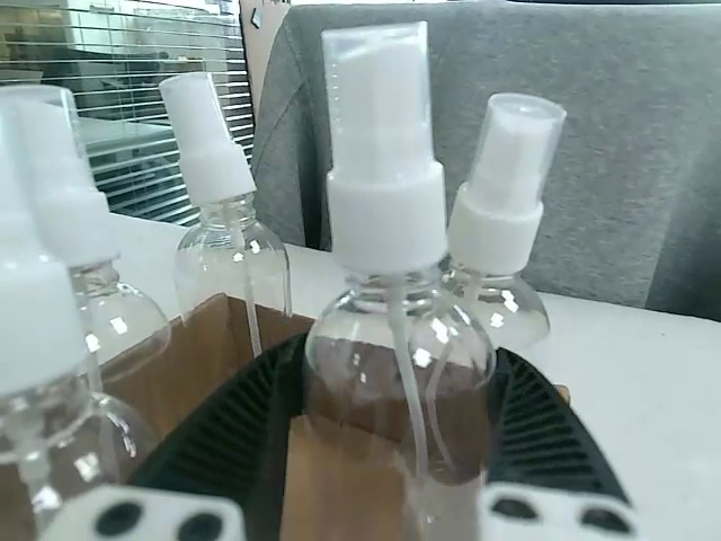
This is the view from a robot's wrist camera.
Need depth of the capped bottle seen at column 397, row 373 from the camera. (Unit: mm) The camera is 105 mm from the capped bottle seen at column 397, row 373.
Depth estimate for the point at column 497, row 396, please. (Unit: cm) About 11.0 cm.
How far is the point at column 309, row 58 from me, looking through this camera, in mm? The depth is 418 mm.
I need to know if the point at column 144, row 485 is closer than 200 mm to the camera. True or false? True.
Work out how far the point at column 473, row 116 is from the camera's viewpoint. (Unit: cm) Estimated at 36.4 cm.
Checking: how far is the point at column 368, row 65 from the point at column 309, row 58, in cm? Best guess: 37.0 cm.
